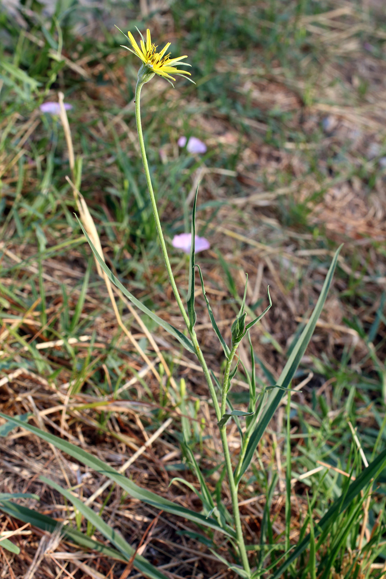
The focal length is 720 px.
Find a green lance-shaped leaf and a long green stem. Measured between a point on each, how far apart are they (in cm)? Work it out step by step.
Green lance-shaped leaf: pixel (287, 370), depth ≈ 42.1 cm
Long green stem: pixel (194, 343), depth ≈ 35.7 cm
Difference across the image ≈ 5.8 cm
Depth difference = 42.1 - 35.7 = 6.4 cm
Straight-line distance = √(difference across the image² + depth difference²) = √(5.8² + 6.4²) = 8.6 cm
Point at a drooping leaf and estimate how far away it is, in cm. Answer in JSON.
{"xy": [137, 302], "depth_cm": 35.2}
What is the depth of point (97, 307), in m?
0.605
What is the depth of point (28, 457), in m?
0.489
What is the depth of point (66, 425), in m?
0.504
